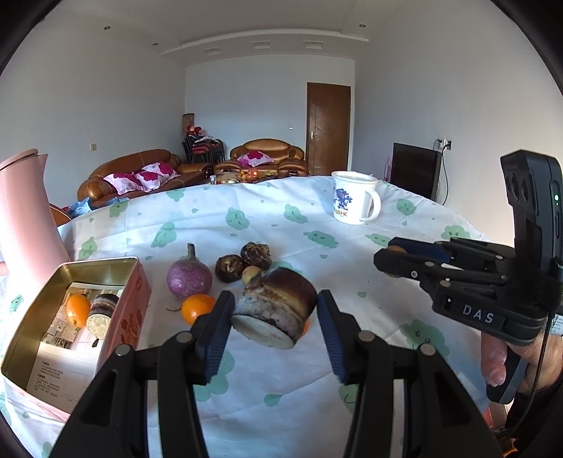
real distance point [311, 358] to point [322, 148] (inches):
173
depth reading for point [311, 358] (inches):
6
distance from camera to point [276, 216] (inches):
18
camera-to-point [394, 137] distance (inches):
83
camera range to point [391, 140] (inches):
88
point [373, 389] camera distance (inches):
2
distance from camera to point [337, 364] (inches):
3
point [337, 364] / point [276, 216] distance (inches):
15
